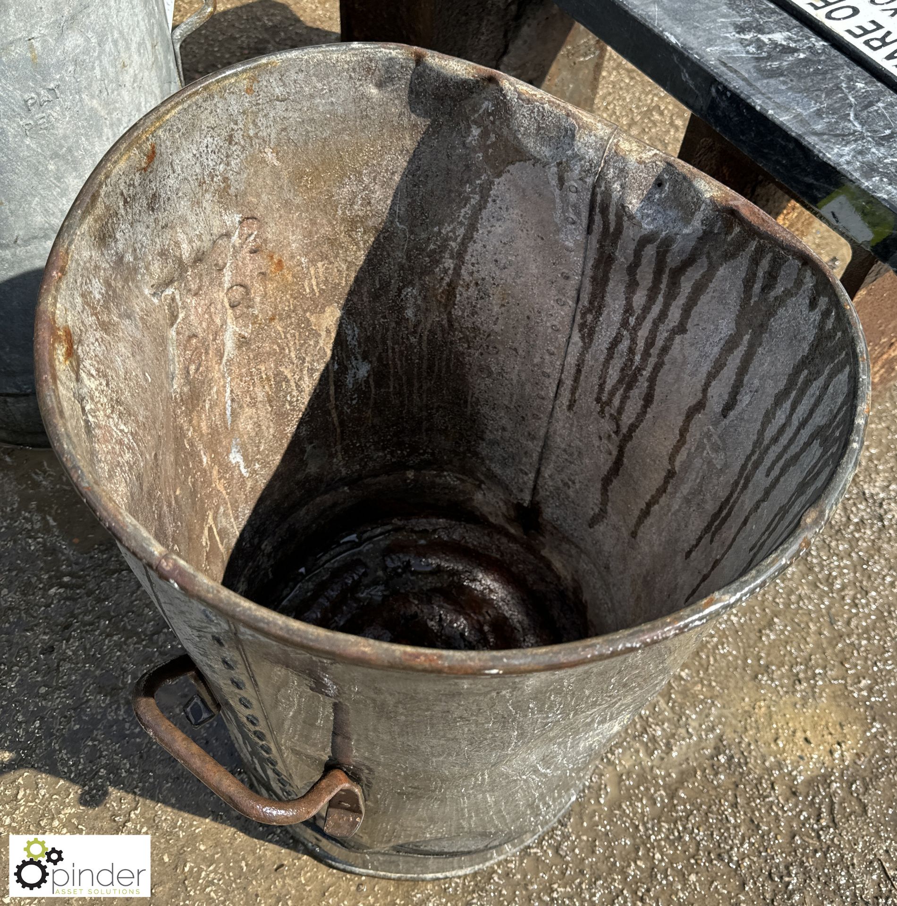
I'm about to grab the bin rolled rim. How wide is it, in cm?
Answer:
42 centimetres
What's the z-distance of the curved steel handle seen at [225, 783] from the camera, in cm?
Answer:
80 centimetres
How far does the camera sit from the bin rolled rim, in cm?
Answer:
68 centimetres
